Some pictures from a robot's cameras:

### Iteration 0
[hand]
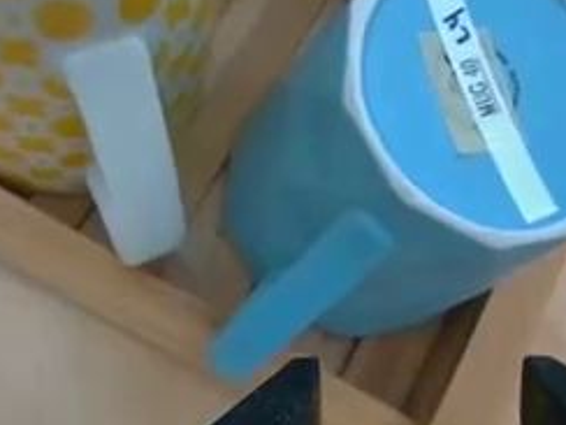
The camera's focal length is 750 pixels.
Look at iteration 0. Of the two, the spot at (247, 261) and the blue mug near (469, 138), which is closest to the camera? The blue mug near (469, 138)

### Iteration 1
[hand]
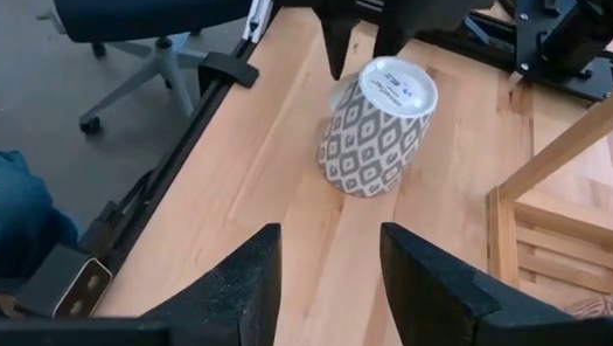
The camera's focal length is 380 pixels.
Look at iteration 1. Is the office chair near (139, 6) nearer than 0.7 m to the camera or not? No
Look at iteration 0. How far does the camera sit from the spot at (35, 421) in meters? 0.217 m
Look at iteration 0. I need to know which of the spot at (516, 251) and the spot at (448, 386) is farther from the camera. The spot at (448, 386)
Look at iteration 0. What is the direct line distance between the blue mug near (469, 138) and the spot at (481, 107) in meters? 0.008 m
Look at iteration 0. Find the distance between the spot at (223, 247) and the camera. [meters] 0.236 m
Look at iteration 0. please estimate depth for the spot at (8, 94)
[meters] 0.170 m
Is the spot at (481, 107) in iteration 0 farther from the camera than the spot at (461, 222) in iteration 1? No
